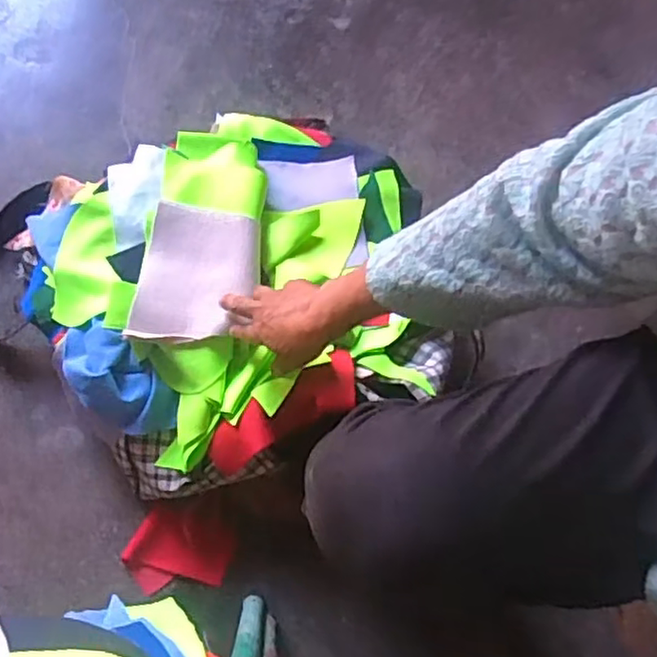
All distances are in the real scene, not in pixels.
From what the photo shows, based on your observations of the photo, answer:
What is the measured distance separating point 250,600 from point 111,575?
163 millimetres

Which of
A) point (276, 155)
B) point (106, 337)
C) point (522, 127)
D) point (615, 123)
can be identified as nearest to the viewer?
point (615, 123)

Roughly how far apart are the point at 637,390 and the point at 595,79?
81.7cm

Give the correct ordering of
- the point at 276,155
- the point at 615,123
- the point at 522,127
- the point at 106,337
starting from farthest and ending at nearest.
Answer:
the point at 522,127
the point at 276,155
the point at 106,337
the point at 615,123

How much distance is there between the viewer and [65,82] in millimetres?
909

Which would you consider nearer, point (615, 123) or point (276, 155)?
point (615, 123)

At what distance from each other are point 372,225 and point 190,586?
468 mm

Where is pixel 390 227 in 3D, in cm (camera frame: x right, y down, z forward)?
(6.7, -12.3, 81.4)

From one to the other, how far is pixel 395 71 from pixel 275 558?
2.335 ft

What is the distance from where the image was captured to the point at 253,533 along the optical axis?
0.735 m

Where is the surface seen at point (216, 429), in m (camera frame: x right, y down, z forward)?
(-0.123, 0.107, 0.688)

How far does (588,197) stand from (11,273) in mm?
683

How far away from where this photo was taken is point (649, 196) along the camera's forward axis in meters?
0.319

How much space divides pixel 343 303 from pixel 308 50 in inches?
24.06

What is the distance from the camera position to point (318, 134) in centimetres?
87.5

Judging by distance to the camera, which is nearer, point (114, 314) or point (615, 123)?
point (615, 123)

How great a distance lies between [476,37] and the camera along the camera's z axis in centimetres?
105.2

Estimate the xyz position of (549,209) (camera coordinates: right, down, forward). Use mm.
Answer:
(124, -69, 407)

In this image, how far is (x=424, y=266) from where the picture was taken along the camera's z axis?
49.0cm

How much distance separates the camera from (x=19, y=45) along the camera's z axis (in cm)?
90.9

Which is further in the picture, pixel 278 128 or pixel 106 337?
pixel 278 128

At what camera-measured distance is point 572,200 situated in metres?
0.383

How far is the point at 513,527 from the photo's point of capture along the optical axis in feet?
1.196
